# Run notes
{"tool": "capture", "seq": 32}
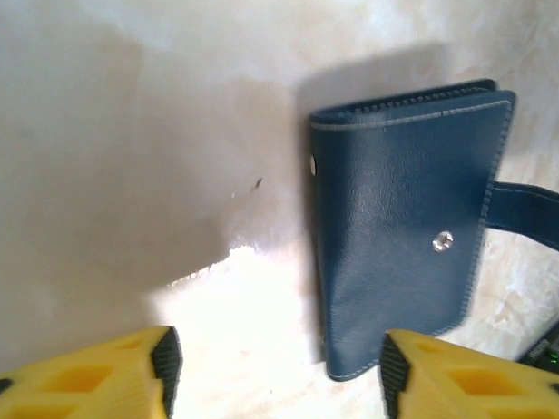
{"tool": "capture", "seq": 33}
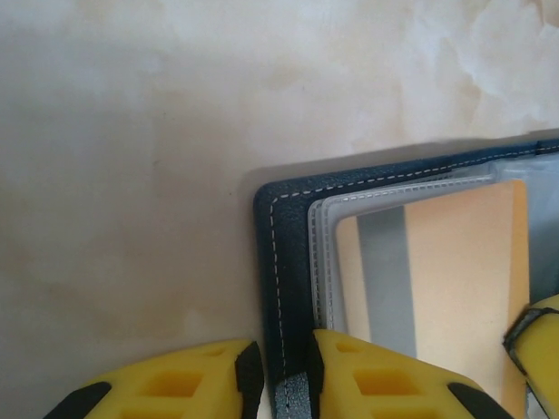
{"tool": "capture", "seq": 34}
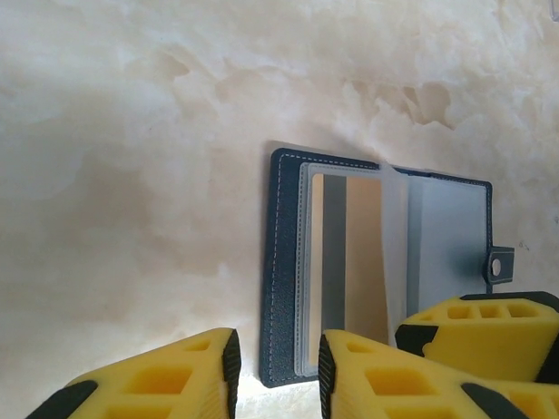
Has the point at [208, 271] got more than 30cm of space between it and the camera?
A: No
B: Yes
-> A
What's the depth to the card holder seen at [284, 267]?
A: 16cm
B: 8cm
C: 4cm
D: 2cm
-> A
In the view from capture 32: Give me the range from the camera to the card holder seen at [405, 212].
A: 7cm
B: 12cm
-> B
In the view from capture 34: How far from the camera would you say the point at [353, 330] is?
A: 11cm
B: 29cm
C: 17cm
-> C
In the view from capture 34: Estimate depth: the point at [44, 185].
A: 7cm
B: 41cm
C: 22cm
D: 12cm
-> D
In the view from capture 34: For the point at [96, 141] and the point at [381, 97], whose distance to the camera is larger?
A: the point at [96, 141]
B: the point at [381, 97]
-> B
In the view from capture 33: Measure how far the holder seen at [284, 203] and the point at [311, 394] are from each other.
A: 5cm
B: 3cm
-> A
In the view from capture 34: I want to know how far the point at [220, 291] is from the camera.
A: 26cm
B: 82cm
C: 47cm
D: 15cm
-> D
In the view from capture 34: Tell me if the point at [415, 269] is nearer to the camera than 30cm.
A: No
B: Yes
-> B
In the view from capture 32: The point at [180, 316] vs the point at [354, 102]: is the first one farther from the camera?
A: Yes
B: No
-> B
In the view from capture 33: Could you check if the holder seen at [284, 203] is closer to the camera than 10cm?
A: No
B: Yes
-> B
